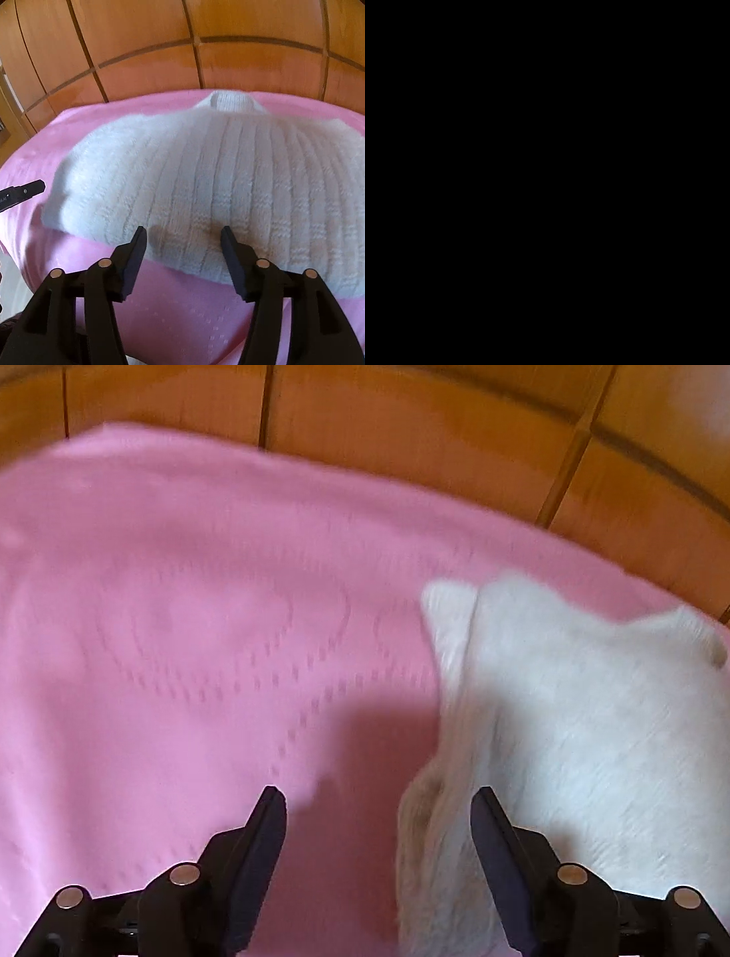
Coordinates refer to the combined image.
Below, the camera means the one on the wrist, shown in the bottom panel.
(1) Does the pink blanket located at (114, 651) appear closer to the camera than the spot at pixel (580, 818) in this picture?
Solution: nope
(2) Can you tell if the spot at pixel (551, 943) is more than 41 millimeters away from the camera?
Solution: yep
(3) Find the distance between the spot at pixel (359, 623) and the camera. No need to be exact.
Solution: Approximately 244 millimeters.
